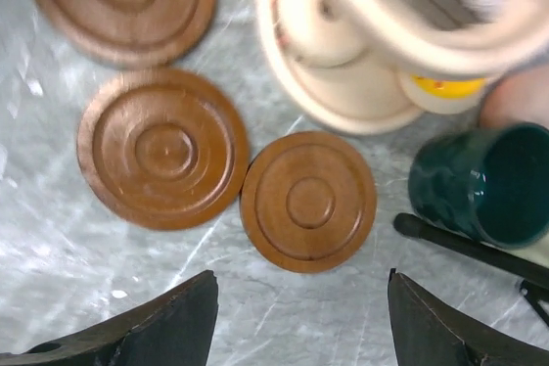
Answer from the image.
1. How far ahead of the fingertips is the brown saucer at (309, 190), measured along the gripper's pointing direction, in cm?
Approx. 13.5 centimetres.
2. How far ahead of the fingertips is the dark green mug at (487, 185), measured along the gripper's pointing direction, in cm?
Approx. 17.1 centimetres.
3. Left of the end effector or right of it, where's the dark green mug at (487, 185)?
It's right for the dark green mug at (487, 185).
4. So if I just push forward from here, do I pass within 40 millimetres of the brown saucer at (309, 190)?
No
